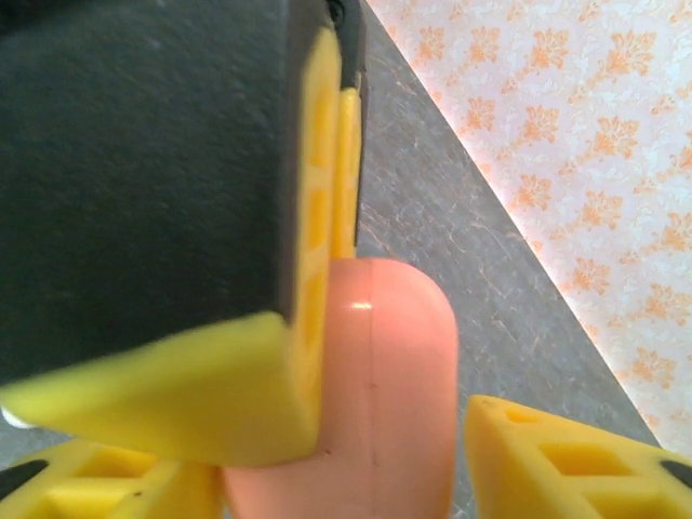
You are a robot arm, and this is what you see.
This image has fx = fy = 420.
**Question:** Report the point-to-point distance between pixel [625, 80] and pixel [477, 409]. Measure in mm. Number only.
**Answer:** 568

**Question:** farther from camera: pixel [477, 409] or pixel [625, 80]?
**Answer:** pixel [625, 80]

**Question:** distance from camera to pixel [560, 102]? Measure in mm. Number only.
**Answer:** 558

